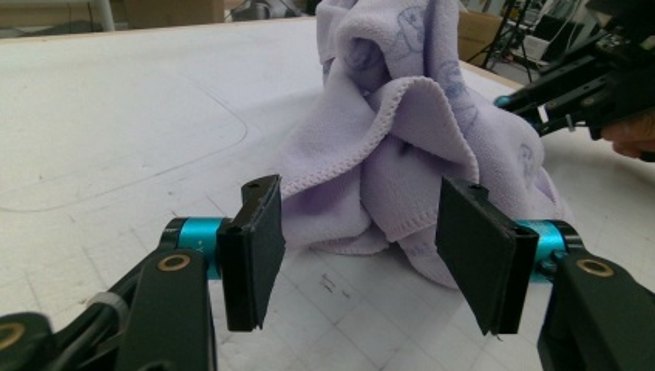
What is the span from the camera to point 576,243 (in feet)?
0.24

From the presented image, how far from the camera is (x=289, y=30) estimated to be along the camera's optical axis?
446mm

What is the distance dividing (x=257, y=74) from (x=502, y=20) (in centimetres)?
269.9

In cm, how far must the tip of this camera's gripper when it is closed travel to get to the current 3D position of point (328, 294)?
5.3

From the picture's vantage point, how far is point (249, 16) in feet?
7.55

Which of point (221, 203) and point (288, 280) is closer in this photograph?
point (288, 280)

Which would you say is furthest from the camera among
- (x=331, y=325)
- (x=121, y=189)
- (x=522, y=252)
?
(x=121, y=189)

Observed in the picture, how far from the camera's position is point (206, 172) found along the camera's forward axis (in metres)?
0.20

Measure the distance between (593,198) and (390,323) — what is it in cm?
20.4

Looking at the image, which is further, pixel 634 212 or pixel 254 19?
pixel 254 19

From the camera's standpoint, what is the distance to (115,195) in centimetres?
17.0

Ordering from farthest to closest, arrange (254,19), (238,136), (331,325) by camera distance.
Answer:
1. (254,19)
2. (238,136)
3. (331,325)

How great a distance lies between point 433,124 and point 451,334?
0.294ft

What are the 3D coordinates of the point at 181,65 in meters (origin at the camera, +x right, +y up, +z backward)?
(-0.133, 0.109, -0.304)

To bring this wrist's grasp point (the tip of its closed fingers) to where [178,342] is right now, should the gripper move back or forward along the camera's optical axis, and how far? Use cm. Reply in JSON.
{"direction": "back", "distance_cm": 6.5}

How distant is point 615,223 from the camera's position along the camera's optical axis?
22.5cm

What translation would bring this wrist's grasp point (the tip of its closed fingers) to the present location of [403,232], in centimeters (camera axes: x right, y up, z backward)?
(2.3, -1.3, -2.9)

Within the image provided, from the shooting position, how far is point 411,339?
13.7 cm

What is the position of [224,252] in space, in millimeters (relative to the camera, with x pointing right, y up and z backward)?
(-22, -14, -71)

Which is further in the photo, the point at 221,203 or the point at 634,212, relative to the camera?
the point at 634,212

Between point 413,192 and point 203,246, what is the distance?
8.5 centimetres

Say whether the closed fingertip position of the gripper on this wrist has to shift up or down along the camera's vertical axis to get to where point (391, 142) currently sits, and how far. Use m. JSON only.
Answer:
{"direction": "up", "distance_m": 0.025}

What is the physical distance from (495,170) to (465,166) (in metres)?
0.02

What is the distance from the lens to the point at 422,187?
13.2 centimetres

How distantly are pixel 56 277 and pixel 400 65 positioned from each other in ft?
0.51

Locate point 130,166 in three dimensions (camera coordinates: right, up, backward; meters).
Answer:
(-0.112, 0.011, -0.189)

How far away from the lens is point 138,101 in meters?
0.24
